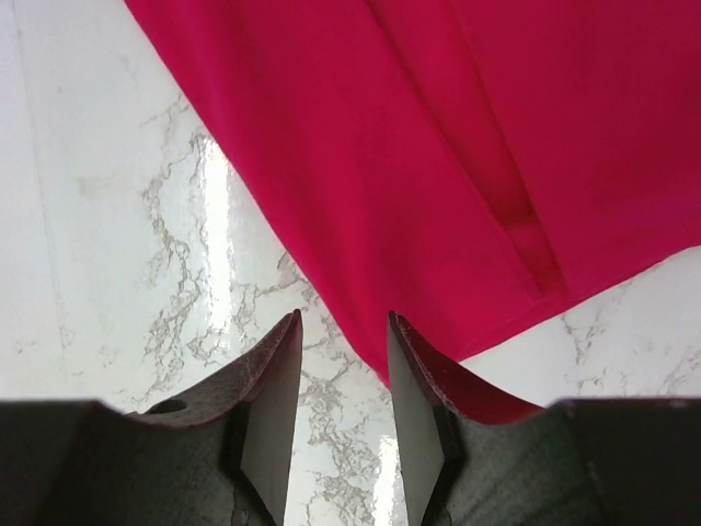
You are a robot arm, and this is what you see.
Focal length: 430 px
Estimate how far from the lens the spot at (x=282, y=247) is. Report lengths in centimeters. Leave out the unit.
22
What's the length of the vector from the spot at (x=667, y=307) to the spot at (x=567, y=56)? Report lengths in centimeters. Leave out the unit.
14
Compute the depth of the spot at (x=574, y=94) in camera coordinates. Report lengths in centimeters. Leave out the unit.
19
